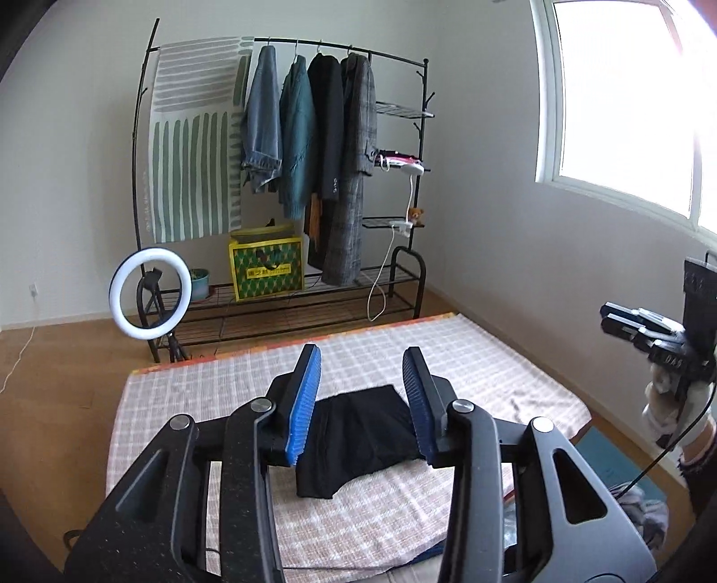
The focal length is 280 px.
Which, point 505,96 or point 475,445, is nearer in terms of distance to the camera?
point 475,445

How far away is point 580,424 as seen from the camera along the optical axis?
1.594ft

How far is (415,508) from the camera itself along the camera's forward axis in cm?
35.9

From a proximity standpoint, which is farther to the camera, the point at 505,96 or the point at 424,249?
the point at 424,249

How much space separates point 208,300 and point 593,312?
1.754 metres

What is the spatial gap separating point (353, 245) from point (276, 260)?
0.341 meters

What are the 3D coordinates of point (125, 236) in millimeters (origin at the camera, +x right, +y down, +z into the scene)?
(-1312, -269, 1104)

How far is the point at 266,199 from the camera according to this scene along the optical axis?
1.228m

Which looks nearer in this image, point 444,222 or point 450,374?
point 450,374

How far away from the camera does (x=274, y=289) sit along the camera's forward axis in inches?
47.58

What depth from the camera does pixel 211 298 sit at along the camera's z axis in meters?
1.167

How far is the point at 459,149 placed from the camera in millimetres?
1533

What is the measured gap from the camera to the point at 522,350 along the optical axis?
128.9 centimetres

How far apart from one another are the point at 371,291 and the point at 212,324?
3.324 ft

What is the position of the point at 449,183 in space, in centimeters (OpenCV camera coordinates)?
(58.3, -66.4, 167.5)

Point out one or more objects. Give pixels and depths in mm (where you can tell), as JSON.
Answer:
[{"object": "blanket", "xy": [493, 359], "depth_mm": 781}, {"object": "yellow-green box", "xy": [267, 265], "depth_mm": 1151}, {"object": "striped cloth", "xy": [197, 139], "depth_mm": 866}, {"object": "small pot", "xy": [200, 283], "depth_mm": 1095}, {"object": "black clothes rack", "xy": [304, 297]}]

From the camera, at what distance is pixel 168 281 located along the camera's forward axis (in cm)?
120.6

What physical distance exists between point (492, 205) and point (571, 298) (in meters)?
0.676
